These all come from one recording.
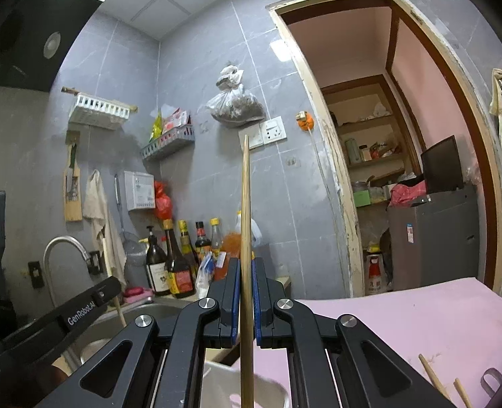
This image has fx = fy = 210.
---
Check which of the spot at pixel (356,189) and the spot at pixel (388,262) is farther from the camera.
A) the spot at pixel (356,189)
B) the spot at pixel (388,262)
A
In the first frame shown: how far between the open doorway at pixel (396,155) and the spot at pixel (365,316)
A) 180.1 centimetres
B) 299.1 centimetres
A
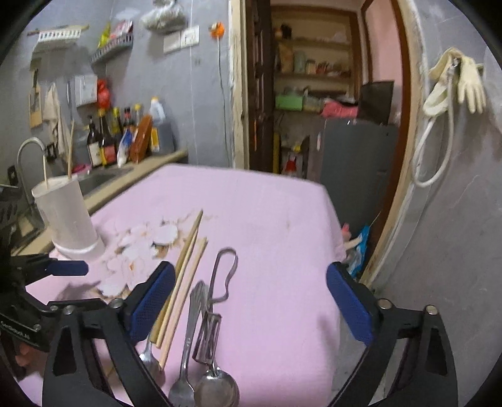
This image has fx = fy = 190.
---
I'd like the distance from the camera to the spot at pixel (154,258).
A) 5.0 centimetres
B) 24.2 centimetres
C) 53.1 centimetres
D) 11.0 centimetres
B
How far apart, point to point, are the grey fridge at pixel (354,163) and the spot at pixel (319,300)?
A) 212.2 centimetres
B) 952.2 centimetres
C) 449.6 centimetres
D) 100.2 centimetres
D
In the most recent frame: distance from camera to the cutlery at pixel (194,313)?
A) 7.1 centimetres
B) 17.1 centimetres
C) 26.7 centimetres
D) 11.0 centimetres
B
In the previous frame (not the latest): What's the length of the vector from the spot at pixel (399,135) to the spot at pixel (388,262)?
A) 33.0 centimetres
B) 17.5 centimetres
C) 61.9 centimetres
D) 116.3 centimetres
D
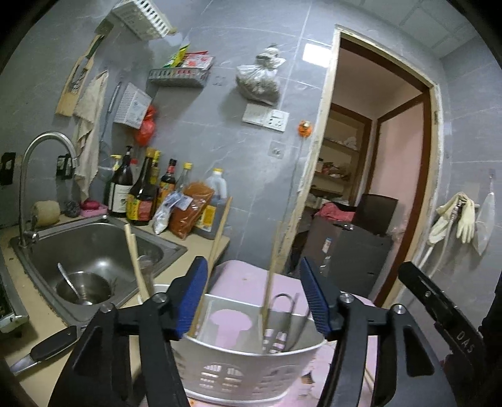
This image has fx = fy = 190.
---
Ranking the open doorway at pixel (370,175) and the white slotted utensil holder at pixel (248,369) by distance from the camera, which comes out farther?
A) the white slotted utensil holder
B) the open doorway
B
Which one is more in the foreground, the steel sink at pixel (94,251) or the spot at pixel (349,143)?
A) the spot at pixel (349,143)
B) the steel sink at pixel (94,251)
B
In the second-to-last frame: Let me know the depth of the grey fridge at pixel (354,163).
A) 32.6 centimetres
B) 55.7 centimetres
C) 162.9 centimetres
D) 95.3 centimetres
D
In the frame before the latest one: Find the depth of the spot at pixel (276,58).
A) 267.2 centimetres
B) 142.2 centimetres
B
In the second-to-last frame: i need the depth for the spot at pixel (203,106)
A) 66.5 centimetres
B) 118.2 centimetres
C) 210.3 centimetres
A
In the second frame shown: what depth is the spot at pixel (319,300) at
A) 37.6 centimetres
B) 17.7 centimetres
B
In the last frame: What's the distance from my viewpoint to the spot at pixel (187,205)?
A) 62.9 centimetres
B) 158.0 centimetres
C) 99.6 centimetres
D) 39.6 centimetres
A
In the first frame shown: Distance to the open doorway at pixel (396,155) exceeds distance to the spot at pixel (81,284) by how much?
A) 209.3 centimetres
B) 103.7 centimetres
B
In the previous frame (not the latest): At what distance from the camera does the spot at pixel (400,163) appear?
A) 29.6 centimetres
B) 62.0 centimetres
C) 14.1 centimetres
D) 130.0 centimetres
B
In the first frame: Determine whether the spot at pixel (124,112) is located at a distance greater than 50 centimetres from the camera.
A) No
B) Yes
B
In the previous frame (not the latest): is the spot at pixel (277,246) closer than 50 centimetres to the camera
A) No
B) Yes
B
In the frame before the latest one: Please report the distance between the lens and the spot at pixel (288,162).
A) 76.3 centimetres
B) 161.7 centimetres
B
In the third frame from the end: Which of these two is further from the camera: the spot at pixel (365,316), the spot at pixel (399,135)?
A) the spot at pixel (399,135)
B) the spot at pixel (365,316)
A
